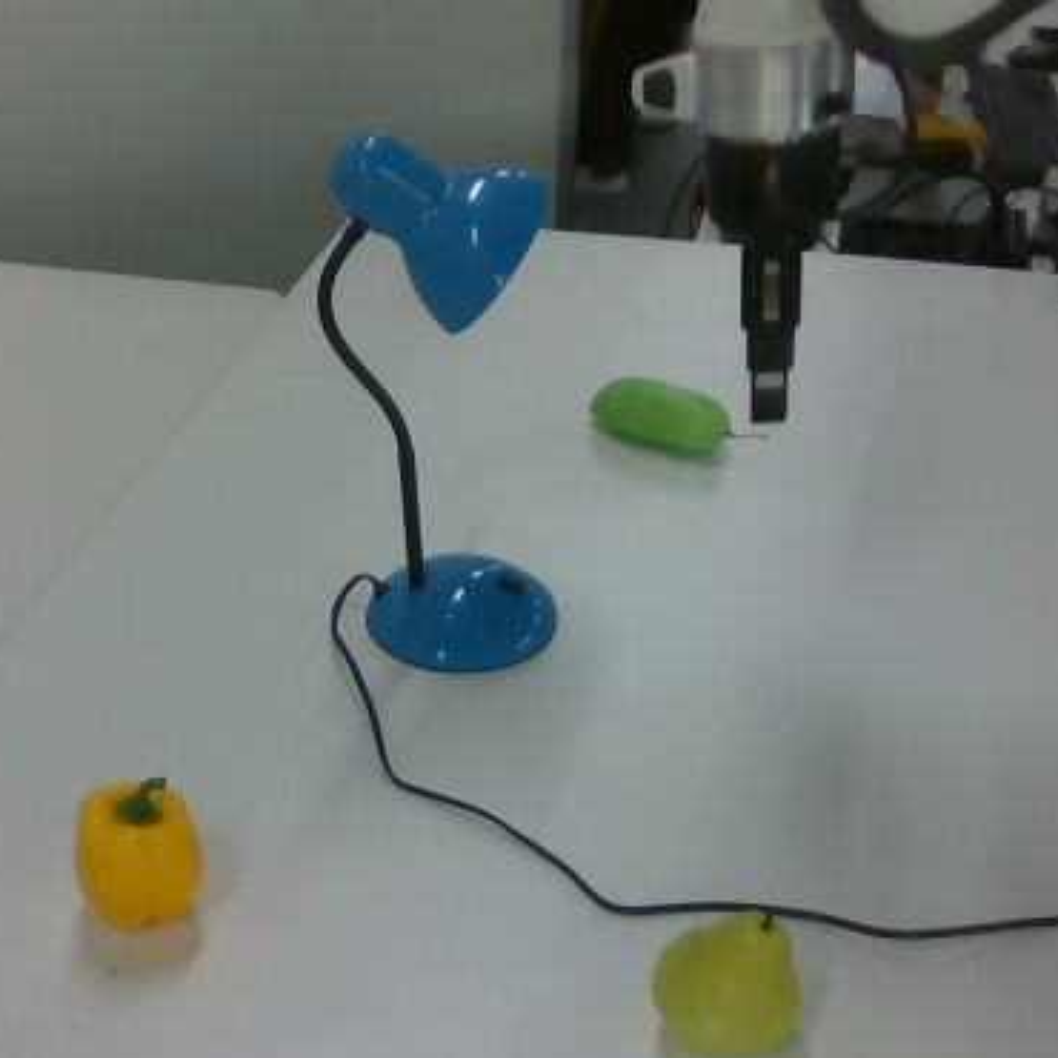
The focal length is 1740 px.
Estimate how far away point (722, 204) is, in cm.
100.2
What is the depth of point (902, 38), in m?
0.83
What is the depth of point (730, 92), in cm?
95.5
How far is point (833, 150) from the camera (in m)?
0.98
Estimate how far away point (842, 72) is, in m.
0.95
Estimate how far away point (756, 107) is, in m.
0.95
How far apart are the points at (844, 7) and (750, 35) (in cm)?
9.9
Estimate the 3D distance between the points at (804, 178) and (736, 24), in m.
0.10
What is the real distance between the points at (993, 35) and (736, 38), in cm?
15.2
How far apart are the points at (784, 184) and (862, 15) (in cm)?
14.9
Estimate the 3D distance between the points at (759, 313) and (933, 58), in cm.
18.4
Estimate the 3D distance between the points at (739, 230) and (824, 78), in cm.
9.4
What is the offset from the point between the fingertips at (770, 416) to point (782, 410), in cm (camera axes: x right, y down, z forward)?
0.4, -0.2, -1.1
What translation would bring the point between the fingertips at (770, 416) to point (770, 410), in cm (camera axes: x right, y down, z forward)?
-0.4, -0.1, -1.7
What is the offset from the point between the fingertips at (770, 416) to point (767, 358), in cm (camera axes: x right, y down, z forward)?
-1.4, -2.6, -5.2
